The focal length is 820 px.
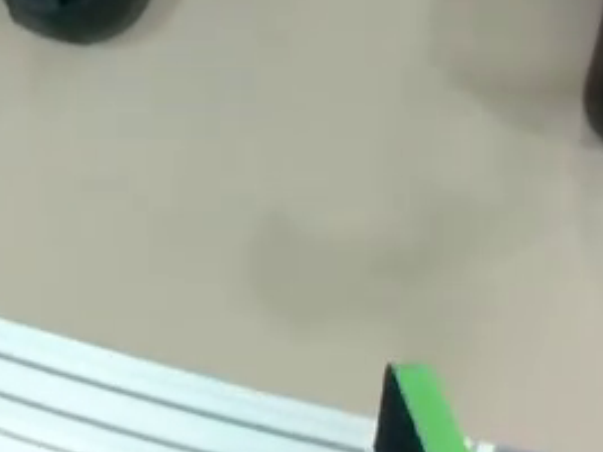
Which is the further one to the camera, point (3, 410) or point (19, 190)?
point (3, 410)

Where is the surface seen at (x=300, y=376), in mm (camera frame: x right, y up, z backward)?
(1, -77, -417)

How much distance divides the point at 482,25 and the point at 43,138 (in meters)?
0.225

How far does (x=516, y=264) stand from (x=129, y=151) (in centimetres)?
20.2

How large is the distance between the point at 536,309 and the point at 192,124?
0.199 m

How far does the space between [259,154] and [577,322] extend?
18.8 cm

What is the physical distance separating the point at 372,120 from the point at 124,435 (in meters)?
0.308

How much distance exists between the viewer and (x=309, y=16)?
1.263 ft

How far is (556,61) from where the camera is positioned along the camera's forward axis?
0.391 m

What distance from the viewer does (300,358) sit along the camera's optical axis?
41.5 cm

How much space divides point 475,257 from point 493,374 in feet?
0.209

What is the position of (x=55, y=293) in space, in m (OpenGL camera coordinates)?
(-0.126, -0.036, -0.408)

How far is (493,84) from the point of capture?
392 mm

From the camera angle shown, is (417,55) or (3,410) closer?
(417,55)

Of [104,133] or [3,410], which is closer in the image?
[104,133]

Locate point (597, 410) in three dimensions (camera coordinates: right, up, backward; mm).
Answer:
(164, -101, -424)

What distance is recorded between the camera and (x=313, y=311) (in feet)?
1.348

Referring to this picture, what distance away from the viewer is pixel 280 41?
15.23 inches

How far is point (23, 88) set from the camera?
389 millimetres

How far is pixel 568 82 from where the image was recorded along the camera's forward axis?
39.3 centimetres

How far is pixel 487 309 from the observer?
0.412m
